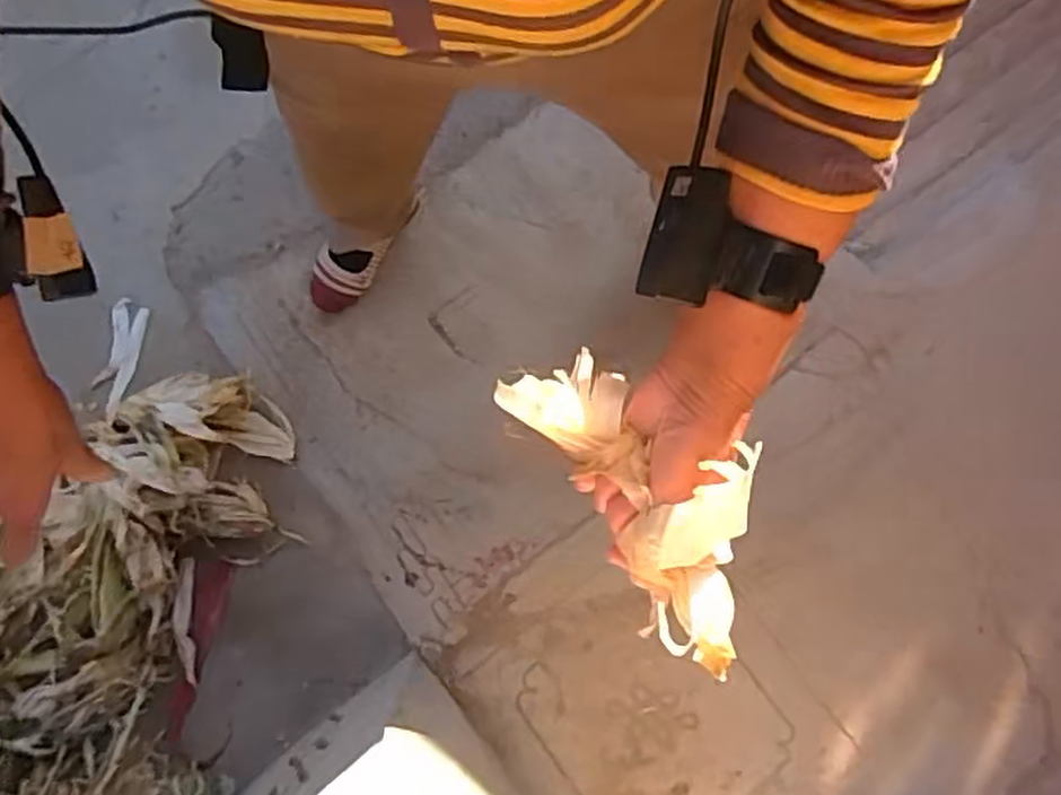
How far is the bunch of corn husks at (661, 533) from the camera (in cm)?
48.2
